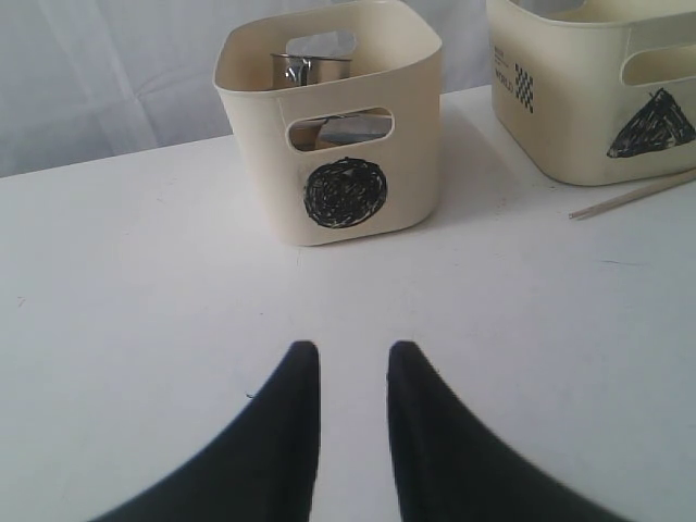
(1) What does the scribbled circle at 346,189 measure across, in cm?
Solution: Just about 6.8 cm.
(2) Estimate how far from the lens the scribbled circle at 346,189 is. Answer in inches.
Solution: I'd estimate 17.1 in.
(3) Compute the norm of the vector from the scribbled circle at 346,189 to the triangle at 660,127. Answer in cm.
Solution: About 26.4 cm.
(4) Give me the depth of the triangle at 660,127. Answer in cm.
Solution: 44.5 cm or so.
